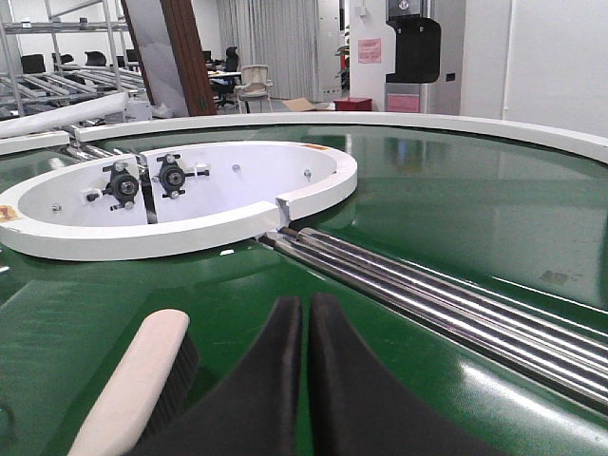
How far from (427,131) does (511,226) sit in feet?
2.503

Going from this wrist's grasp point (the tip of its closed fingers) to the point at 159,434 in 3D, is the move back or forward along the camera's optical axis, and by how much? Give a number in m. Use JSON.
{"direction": "back", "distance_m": 0.056}

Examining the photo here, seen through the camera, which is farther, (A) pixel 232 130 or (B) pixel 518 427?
(A) pixel 232 130

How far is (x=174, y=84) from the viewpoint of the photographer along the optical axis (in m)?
2.062

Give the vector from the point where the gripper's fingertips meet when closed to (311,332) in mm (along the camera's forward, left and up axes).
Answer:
(-10, -2, 2)

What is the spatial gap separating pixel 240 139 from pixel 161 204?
1.361 ft

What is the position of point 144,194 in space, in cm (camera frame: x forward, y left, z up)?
(107.7, 36.3, 4.4)

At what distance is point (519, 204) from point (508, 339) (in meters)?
0.385

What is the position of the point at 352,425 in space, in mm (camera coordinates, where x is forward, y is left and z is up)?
(65, -7, -29)

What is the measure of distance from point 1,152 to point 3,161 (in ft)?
0.235

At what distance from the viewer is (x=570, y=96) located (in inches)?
118.69

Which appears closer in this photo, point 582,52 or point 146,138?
point 146,138

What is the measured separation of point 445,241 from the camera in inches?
24.33

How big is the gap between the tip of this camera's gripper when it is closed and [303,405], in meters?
0.252

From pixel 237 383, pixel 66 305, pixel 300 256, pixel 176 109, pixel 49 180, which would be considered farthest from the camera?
pixel 176 109

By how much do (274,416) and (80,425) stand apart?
34.1 cm

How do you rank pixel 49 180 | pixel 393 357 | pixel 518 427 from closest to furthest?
pixel 518 427 → pixel 393 357 → pixel 49 180

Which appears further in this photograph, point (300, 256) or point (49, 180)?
point (49, 180)

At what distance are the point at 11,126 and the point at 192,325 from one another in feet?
5.584

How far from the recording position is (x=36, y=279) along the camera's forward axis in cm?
57.2

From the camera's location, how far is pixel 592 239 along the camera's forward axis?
59.7 cm

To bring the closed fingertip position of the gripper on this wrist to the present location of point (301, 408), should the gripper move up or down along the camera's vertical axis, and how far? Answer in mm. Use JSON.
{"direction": "down", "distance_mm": 112}

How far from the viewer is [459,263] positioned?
0.558 m

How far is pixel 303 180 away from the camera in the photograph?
3.499 feet

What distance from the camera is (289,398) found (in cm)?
7.5

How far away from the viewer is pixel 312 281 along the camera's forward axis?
1.730ft

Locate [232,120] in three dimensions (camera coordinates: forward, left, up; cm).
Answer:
(164.2, 25.0, 32.7)
